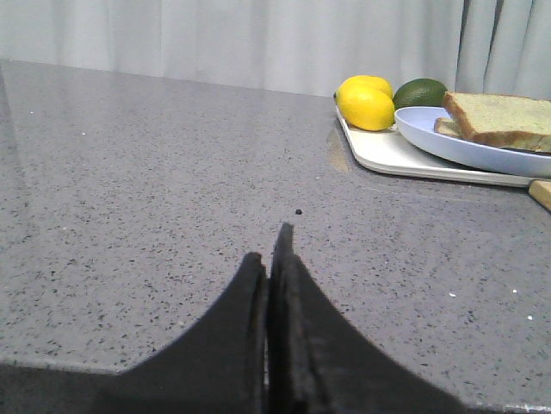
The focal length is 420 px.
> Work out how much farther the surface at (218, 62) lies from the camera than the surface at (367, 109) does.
Approximately 201 millimeters.
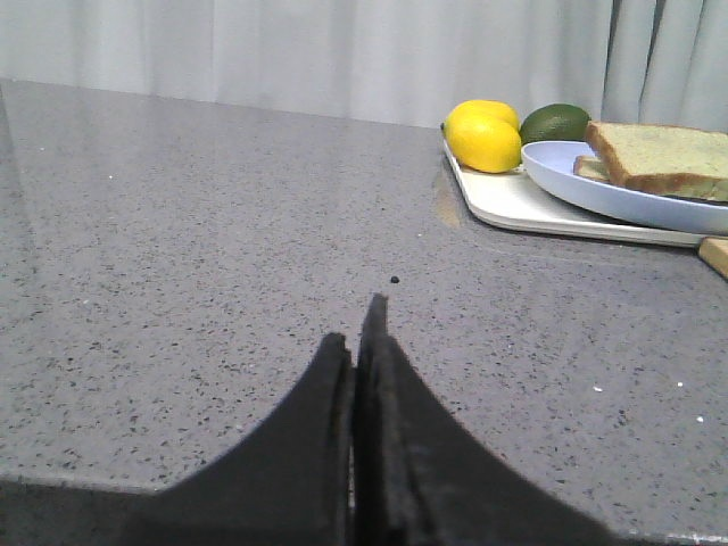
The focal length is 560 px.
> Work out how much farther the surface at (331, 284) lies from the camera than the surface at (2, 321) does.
Approximately 64 millimeters.
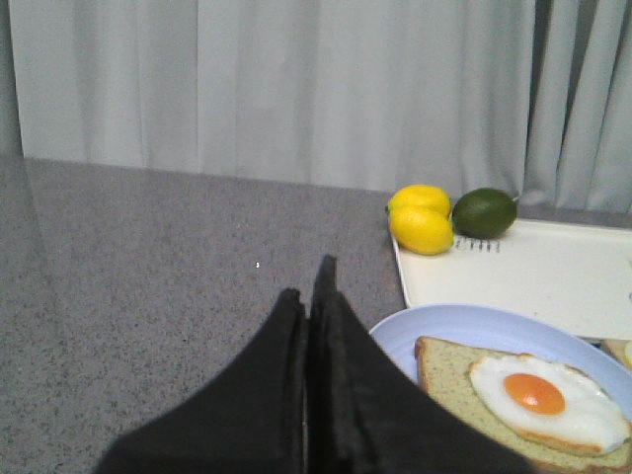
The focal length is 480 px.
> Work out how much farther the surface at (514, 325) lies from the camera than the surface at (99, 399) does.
Approximately 86 millimeters.
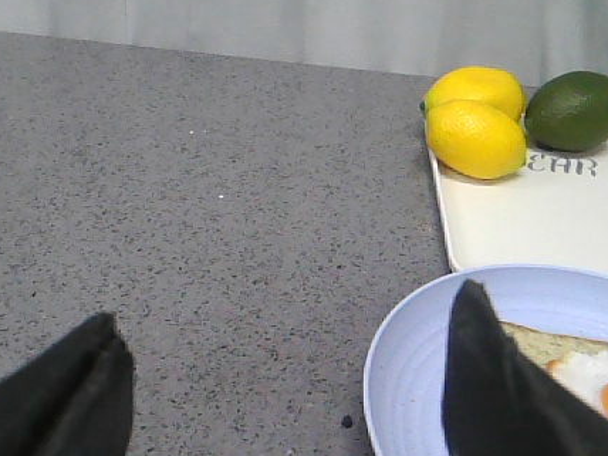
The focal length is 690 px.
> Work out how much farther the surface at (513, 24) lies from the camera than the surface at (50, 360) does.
Approximately 601 millimeters.
